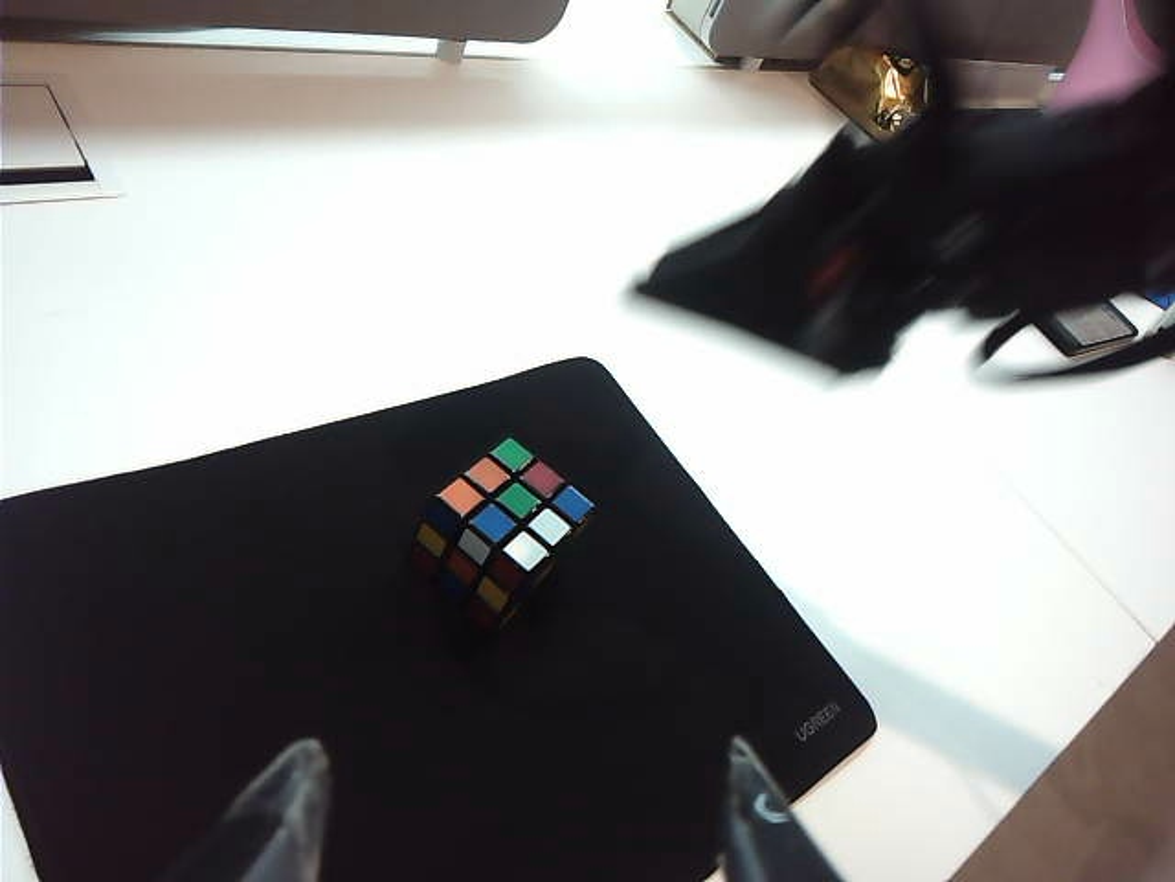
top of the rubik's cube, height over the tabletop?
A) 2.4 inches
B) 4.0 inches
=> A) 2.4 inches
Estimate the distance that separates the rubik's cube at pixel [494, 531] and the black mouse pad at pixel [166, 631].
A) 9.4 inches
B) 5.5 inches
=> B) 5.5 inches
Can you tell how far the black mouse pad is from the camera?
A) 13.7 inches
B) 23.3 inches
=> A) 13.7 inches
